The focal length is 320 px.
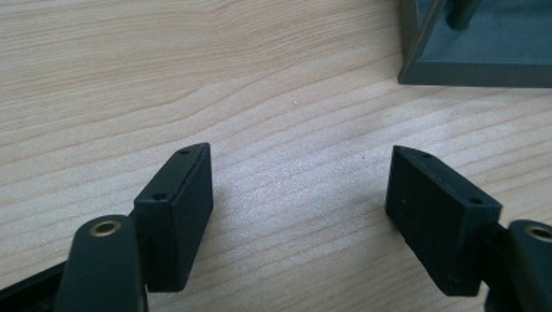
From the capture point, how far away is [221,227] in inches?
4.12

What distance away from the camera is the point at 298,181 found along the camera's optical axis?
0.113 metres

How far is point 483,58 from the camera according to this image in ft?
0.411

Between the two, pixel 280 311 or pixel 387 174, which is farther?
pixel 387 174

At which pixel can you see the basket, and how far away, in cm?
(487, 40), 12.7 cm

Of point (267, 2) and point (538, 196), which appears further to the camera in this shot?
point (267, 2)

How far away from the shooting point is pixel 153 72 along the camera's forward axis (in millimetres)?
135

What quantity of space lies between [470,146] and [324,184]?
59 millimetres

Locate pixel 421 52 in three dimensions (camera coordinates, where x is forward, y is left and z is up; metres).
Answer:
(0.122, -0.056, 0.040)

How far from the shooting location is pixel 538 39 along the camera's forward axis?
0.128 meters

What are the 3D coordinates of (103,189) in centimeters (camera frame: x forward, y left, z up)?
(10.9, 6.0, -1.2)

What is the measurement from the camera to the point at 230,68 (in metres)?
0.138

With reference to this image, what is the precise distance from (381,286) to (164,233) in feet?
0.223

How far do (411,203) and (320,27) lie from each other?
0.103 metres

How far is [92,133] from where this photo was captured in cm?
11.9

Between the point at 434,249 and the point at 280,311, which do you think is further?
the point at 280,311

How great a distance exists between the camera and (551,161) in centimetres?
12.0

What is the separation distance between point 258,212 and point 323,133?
0.040m
